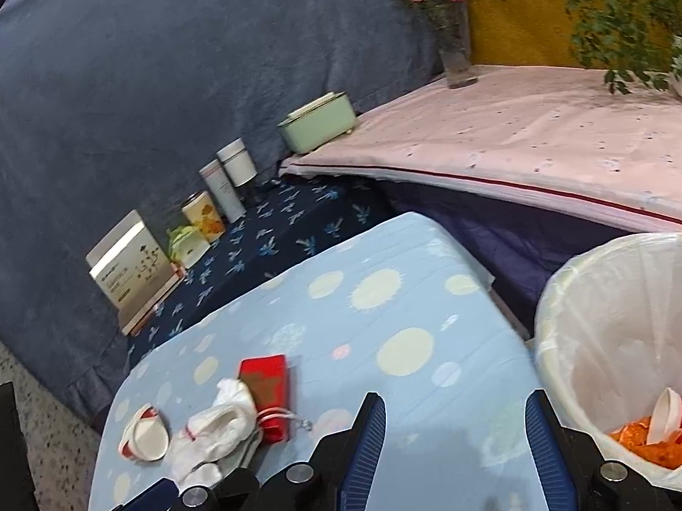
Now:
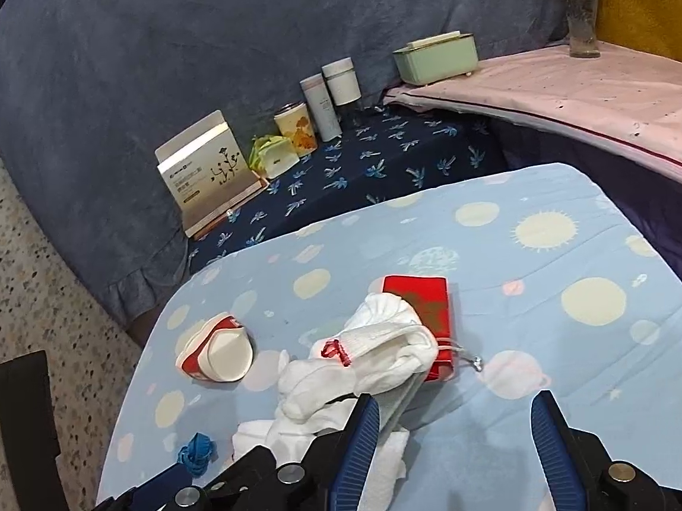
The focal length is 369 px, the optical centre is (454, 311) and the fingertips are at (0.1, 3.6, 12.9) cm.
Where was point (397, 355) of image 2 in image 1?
[225, 429]
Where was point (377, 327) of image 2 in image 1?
[212, 409]
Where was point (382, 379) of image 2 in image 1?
[215, 449]
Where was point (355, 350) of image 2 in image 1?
[196, 429]
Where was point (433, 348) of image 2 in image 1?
[245, 420]
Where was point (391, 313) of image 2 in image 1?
[232, 393]
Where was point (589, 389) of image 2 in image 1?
[390, 437]
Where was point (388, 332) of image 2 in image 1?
[216, 412]
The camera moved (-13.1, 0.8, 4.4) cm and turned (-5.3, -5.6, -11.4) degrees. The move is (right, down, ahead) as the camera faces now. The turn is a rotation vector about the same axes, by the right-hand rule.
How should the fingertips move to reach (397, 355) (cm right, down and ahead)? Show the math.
In image 1: (225, 429)
Lens distortion: too large to triangulate
Depth by eye ≈ 20.9 cm
Right of the camera = (x − centre x) × depth / focal length = (397 − 454) × 20.9 / 369 = -3.2 cm
Down from the camera = (y − centre y) × depth / focal length = (355 − 311) × 20.9 / 369 = 2.5 cm
From the fingertips = (right, down, depth) − fingertips = (-3.2, 2.5, 20.9) − (0.1, 3.6, 12.9) = (-3.3, -1.1, 8.0) cm
Between the fingers? no
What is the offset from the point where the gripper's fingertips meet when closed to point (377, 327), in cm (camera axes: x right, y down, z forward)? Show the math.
In image 1: (212, 409)
Lens distortion: too large to triangulate
Depth by eye ≈ 21.2 cm
Right of the camera = (x − centre x) × depth / focal length = (377 − 454) × 21.2 / 369 = -4.4 cm
Down from the camera = (y − centre y) × depth / focal length = (327 − 311) × 21.2 / 369 = 0.9 cm
From the fingertips = (right, down, depth) − fingertips = (-4.4, 0.9, 21.2) − (0.1, 3.6, 12.9) = (-4.5, -2.7, 8.3) cm
Between the fingers? no
